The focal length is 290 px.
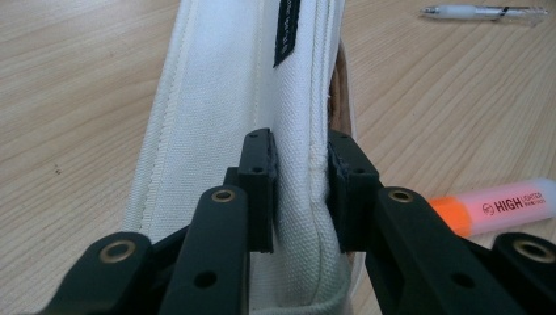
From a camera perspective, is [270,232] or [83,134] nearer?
[270,232]

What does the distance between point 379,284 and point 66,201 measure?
0.146 m

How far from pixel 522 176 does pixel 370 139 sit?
115 millimetres

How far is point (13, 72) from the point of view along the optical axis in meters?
0.160

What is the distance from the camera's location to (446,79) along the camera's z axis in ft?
0.741

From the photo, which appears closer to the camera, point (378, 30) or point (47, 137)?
point (47, 137)

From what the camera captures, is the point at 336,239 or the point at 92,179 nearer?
the point at 336,239

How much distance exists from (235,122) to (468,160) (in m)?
0.161

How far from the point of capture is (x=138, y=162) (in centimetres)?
14.9

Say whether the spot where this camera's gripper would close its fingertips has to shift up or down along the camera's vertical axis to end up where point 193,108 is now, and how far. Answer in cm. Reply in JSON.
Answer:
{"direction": "up", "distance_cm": 3.1}

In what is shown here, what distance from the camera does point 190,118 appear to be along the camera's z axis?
0.163 m

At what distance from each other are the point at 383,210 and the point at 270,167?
34 mm

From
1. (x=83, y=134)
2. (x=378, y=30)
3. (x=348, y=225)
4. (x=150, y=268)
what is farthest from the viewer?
(x=378, y=30)

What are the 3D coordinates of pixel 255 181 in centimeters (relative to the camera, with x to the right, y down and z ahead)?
(-0.6, 0.7, 7.9)

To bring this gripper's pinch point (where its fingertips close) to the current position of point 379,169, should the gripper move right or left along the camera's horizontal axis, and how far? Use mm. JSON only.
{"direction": "right", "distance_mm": 54}

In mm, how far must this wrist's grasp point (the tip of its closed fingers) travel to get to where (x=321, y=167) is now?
19

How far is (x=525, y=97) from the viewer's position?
23.4 centimetres

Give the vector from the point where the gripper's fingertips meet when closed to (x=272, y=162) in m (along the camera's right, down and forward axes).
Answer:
(-0.012, -0.001, -0.021)

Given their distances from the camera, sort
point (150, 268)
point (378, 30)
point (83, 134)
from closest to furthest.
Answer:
point (150, 268) < point (83, 134) < point (378, 30)

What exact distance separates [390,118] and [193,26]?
0.485 feet

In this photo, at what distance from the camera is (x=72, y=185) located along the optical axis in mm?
142

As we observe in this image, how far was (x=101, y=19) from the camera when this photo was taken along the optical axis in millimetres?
187

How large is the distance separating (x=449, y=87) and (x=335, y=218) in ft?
0.635

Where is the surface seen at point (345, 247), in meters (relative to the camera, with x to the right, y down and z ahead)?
(0.020, 0.026, 0.083)

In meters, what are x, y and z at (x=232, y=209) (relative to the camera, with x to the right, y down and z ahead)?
(-0.011, 0.012, 0.069)

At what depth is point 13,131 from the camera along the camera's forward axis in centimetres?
14.7

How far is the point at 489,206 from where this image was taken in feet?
0.550
